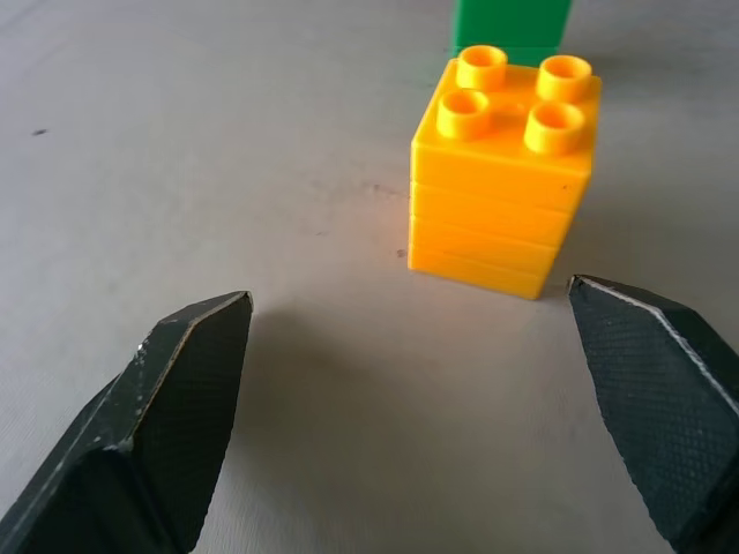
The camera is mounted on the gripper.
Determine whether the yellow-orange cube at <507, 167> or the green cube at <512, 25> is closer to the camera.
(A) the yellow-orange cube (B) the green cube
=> (A)
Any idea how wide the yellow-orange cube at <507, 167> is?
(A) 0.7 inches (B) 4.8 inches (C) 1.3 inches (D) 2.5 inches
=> (C)
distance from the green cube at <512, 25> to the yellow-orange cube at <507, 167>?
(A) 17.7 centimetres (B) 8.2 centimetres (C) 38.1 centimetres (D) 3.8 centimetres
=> (B)
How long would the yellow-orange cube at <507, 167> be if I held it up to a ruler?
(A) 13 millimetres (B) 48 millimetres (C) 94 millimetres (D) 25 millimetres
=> (B)
